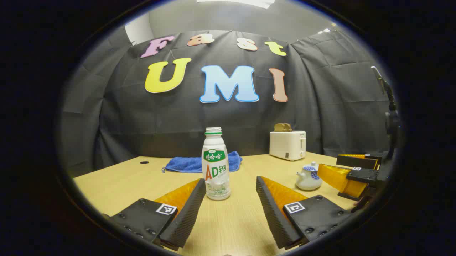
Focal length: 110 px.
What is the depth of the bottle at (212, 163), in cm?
24.4
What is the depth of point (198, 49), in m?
0.636
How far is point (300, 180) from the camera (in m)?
0.230
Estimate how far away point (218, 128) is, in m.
0.248
